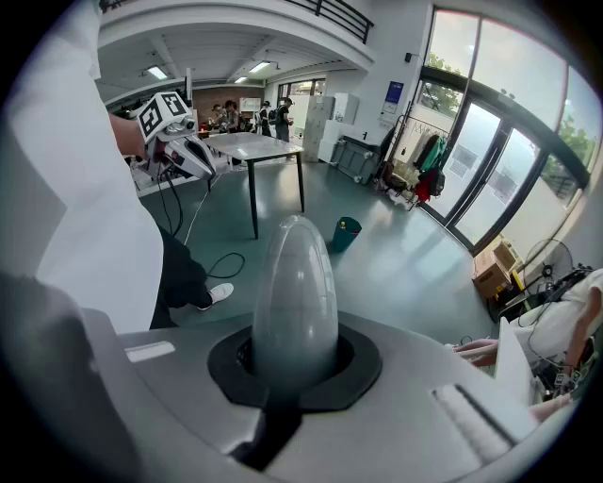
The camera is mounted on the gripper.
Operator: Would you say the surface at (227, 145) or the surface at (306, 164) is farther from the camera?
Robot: The surface at (306, 164) is further.
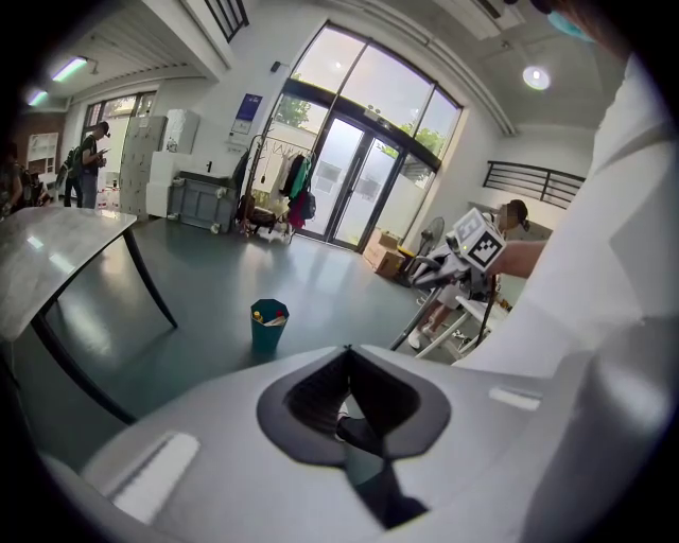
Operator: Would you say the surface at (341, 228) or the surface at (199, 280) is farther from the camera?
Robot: The surface at (341, 228) is further.
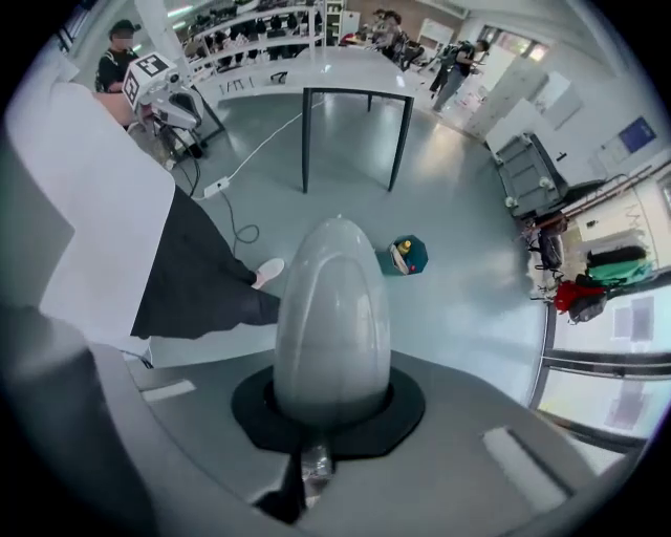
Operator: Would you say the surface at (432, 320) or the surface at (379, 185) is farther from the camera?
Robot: The surface at (379, 185) is further.
